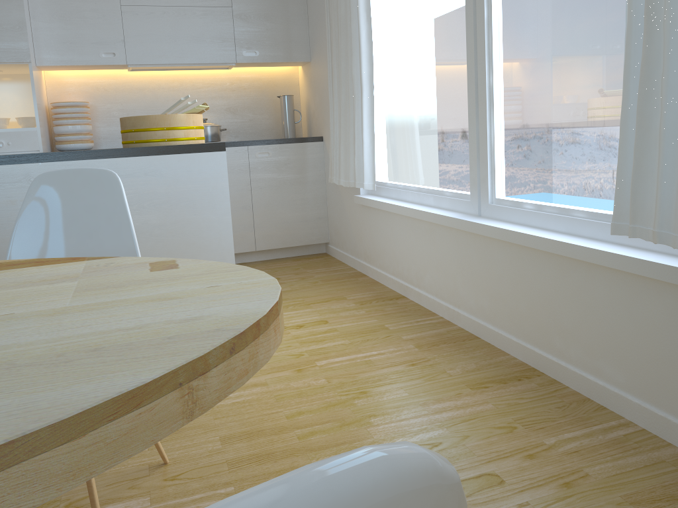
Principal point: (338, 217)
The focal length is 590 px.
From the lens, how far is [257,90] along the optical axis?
499cm

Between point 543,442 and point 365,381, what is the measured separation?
717 mm

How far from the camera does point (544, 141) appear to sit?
2273 millimetres

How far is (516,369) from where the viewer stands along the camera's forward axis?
2305 millimetres

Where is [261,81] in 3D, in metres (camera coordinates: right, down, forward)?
(-0.66, -1.16, 5.00)

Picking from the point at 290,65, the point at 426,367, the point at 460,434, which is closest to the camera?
the point at 460,434

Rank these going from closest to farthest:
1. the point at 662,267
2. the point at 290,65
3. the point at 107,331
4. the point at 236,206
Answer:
1. the point at 107,331
2. the point at 662,267
3. the point at 236,206
4. the point at 290,65

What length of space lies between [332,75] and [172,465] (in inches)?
116

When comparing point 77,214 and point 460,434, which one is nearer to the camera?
point 77,214

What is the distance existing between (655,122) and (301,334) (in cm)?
185

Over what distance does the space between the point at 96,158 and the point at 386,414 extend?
61.0 inches

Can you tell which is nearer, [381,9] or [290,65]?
[381,9]

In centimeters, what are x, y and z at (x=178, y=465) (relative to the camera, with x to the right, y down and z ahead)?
(-48, 75, 176)

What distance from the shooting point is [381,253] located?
372 centimetres

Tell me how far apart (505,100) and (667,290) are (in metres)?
1.09

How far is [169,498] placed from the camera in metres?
1.59

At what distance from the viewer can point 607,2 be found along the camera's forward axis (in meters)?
1.91

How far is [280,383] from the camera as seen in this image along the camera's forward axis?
230 centimetres

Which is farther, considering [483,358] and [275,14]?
[275,14]

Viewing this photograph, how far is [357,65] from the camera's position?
357 cm

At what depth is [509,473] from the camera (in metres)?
1.62

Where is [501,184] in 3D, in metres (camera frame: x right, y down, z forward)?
(0.71, -0.14, 2.57)

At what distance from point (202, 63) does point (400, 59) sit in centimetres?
179
